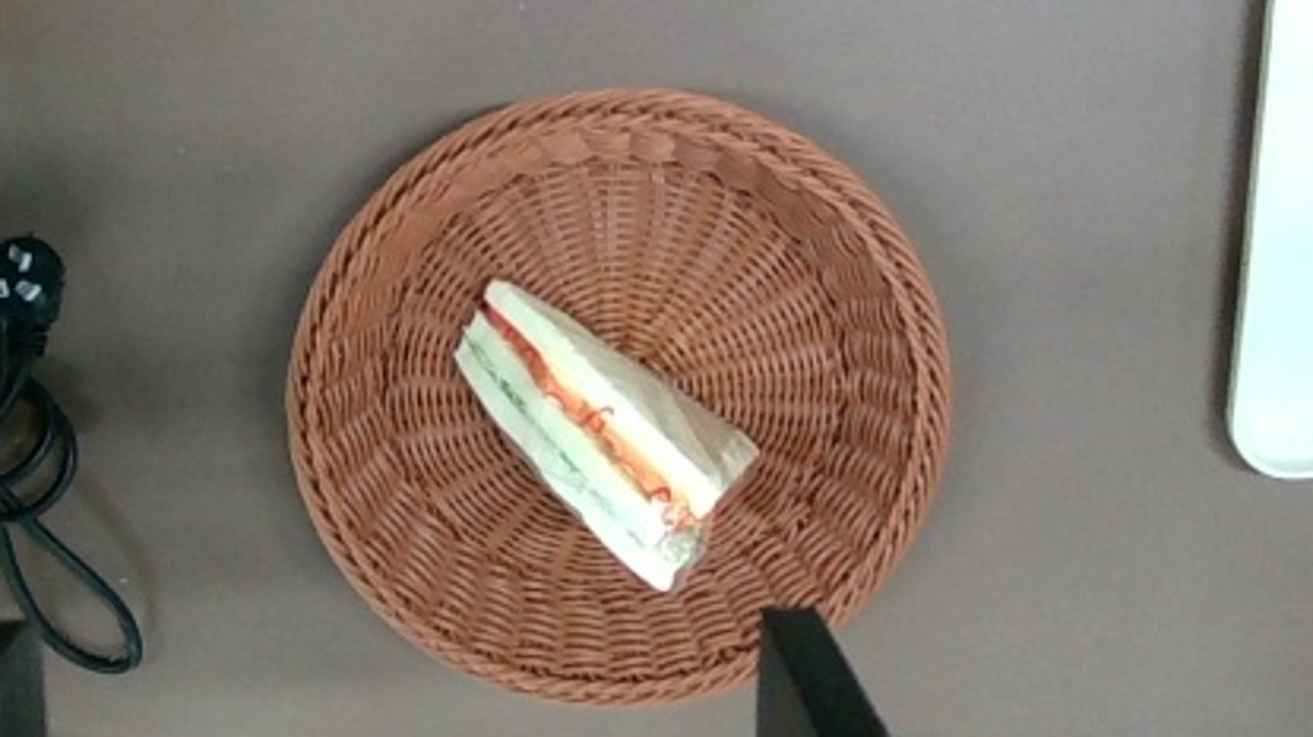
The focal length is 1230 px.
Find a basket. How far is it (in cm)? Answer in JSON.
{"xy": [409, 498], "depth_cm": 59.0}
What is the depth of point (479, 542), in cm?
60.0
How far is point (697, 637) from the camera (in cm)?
59.0
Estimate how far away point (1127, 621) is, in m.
0.63
